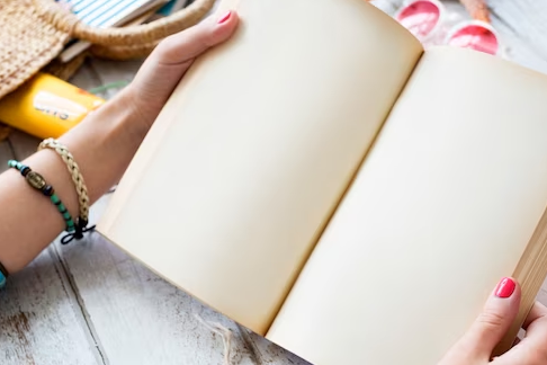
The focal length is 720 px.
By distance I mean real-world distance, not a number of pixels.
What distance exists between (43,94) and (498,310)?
0.54 m

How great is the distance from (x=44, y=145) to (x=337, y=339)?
35 centimetres

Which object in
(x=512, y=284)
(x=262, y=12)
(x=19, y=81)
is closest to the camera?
(x=512, y=284)

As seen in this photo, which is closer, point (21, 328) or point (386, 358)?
point (386, 358)

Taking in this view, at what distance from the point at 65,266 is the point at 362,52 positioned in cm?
35

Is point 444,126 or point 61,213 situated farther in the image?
point 61,213

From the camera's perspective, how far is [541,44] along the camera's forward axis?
84 cm

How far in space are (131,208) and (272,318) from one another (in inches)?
6.1

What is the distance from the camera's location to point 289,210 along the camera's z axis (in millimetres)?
596

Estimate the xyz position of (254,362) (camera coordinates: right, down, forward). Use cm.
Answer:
(-2, 16, 63)

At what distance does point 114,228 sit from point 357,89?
0.80ft

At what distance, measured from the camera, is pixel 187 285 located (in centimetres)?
60

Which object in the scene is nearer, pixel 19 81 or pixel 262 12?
pixel 262 12

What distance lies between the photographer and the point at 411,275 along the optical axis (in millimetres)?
550

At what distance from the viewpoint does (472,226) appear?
54 centimetres

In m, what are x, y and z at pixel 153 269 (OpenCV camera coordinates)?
(-0.10, 0.07, 0.61)

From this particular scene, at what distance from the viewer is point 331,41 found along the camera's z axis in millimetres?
616

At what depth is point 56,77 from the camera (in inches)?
33.2

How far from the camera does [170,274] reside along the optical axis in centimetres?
60

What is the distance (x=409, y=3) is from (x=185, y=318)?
0.47 metres

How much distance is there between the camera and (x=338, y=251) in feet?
1.89

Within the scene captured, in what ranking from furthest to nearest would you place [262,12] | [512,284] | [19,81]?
[19,81]
[262,12]
[512,284]

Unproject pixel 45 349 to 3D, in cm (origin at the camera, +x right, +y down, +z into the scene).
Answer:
(-20, 15, 64)
